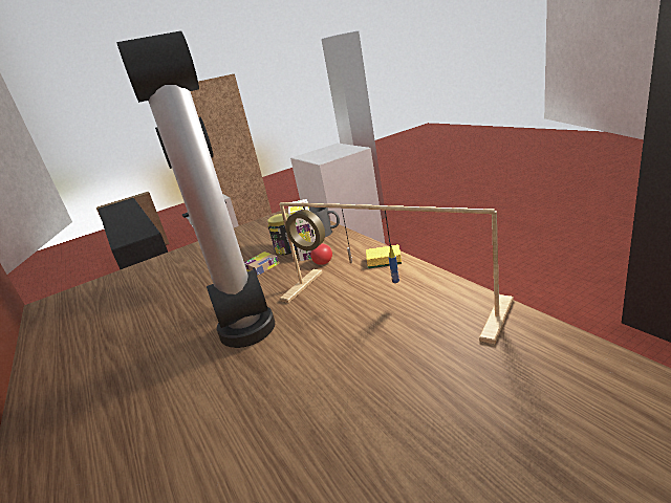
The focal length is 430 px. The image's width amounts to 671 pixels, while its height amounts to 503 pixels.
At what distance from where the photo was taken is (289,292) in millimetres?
1131

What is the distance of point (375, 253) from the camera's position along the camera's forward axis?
1.202 metres

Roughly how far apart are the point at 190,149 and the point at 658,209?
177.4cm

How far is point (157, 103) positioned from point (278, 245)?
26.02 inches

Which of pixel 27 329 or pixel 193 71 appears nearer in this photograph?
pixel 193 71

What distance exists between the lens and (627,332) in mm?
1937

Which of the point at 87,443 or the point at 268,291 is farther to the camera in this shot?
the point at 268,291

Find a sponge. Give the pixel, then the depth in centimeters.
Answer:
(381, 256), 117.9 centimeters

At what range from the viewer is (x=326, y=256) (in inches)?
48.76

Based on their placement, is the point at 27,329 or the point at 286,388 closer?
the point at 286,388

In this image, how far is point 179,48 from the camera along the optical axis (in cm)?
74.4

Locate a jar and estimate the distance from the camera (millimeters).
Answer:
(279, 235), 1349 millimeters

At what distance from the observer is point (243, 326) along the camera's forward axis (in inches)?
38.44

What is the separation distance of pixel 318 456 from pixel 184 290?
778 millimetres

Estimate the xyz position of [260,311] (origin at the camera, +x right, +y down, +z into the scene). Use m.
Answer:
(-0.172, 0.139, 0.980)

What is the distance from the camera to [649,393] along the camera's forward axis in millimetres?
662

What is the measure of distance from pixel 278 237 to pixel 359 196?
152.7 cm

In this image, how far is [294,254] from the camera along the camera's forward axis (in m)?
1.123

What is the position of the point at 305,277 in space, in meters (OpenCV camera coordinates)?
(-0.084, 0.072, 1.194)

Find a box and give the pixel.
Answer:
(261, 263)
